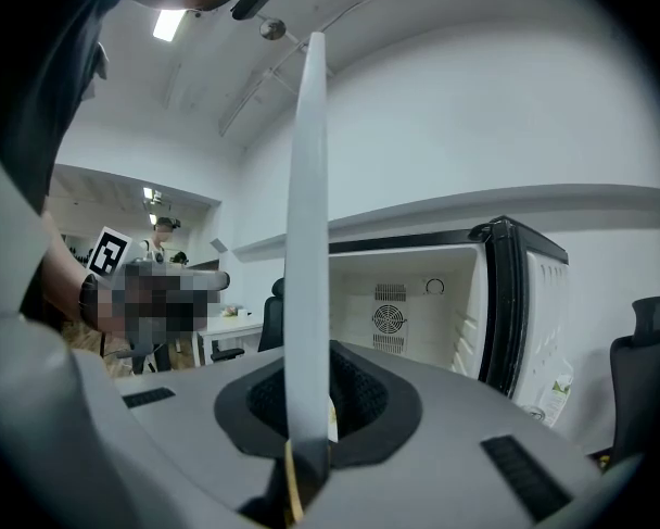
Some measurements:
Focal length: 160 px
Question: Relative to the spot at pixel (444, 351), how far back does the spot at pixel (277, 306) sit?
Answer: 91.3 centimeters

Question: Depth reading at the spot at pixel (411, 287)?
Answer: 42.0 centimeters

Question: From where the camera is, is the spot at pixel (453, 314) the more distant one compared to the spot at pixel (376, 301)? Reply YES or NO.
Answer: NO

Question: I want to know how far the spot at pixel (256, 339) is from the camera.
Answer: 135.0 centimeters

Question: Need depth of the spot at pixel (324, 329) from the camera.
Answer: 6.8 centimeters

